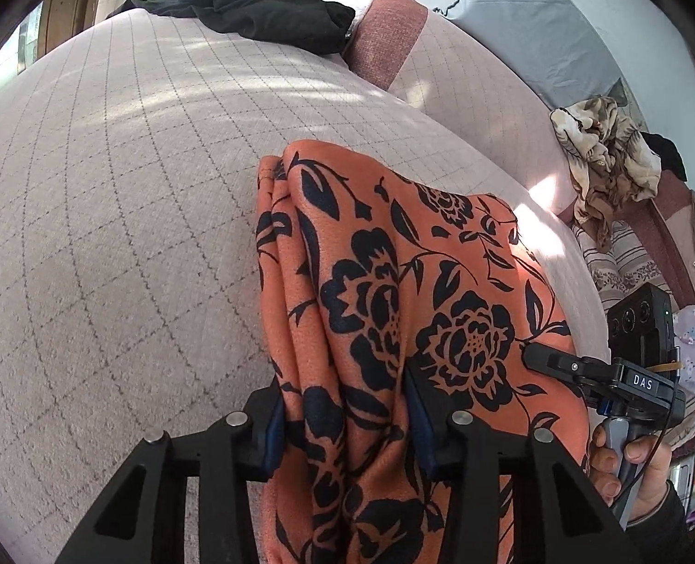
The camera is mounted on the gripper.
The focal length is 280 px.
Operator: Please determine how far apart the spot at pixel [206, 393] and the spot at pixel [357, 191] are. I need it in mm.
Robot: Roughly 110 mm
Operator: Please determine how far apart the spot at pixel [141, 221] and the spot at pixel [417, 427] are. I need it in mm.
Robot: Roughly 159 mm
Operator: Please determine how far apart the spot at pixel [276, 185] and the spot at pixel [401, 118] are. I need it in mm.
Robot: Roughly 322 mm
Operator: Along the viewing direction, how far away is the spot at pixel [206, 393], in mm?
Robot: Roughly 101 mm
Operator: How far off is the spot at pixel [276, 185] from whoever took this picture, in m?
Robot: Roughly 0.129 m
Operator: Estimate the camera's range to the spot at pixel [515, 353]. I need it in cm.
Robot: Roughly 15.7 cm
